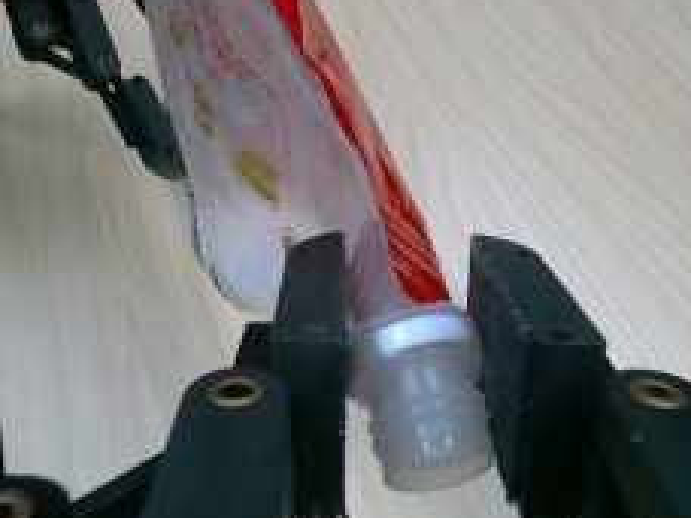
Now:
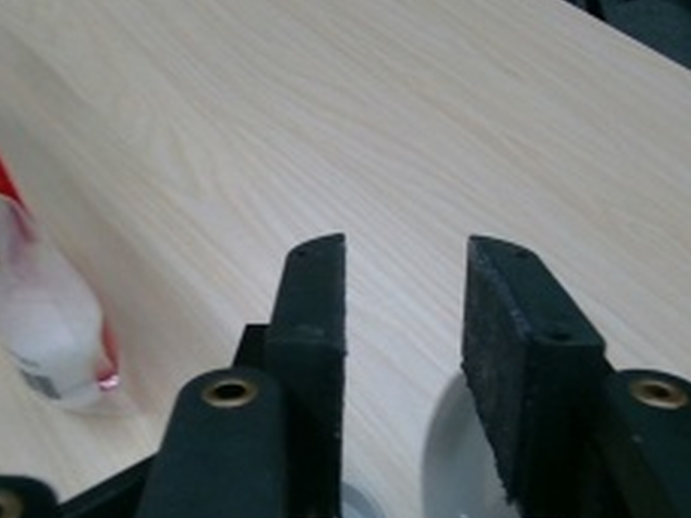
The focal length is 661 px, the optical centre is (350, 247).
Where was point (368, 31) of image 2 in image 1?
[642, 52]
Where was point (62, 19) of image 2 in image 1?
out of view
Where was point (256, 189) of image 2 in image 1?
[486, 210]
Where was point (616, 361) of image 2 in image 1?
out of view
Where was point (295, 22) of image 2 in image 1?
[561, 26]
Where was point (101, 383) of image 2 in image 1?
hidden
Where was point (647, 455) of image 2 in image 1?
on the gripper
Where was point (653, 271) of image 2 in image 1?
out of view
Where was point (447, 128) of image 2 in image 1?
out of view
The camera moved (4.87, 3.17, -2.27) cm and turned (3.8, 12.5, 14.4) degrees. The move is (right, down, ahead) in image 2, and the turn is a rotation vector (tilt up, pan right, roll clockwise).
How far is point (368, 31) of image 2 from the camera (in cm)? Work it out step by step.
Same point in image 1: (642, 52)
Lens distortion: small
Without the rotation = (642, 52) rotated by (-3.8, -12.5, -14.4) degrees = (434, 65)
Shift in x = 434 - 368 = 66 px
Pixels from centre = 434 - 350 = 84 px
Depth = (focal length * move right - pixels from centre * move ahead) / shift = (661 * 4.87 - 84 * (-2.27)) / 66 = (3219.07 - (-190.68)) / 66 = 3409.75 / 66 = 51.7 cm
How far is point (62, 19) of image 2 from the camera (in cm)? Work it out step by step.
Same point in image 1: out of view, so can't triangulate
Depth ~ 51.0 cm
